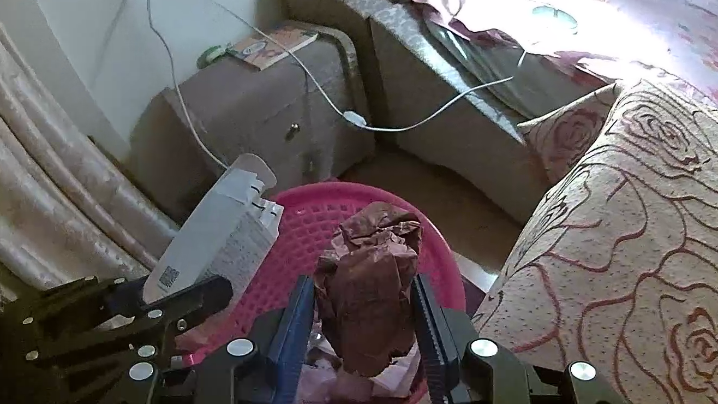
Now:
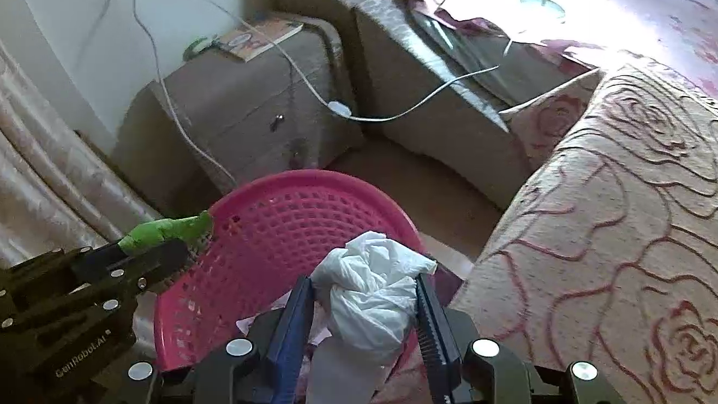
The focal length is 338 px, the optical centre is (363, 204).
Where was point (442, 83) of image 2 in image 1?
[457, 93]
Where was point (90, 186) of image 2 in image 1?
[104, 194]
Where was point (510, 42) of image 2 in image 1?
[524, 53]
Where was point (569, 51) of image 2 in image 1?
[582, 62]
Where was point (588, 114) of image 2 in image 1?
[608, 130]
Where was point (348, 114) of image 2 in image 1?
[363, 124]
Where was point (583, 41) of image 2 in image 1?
[595, 52]
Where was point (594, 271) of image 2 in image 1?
[618, 281]
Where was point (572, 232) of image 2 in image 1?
[598, 245]
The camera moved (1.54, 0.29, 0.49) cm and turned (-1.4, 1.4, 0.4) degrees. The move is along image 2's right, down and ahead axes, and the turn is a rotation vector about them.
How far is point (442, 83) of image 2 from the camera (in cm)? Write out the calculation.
Same point in image 1: (457, 93)
Lens distortion: too large to triangulate
Depth by eye ≈ 67.8 cm
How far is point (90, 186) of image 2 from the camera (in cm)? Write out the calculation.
Same point in image 1: (104, 194)
Lens distortion: too large to triangulate
Depth by eye ≈ 54.6 cm
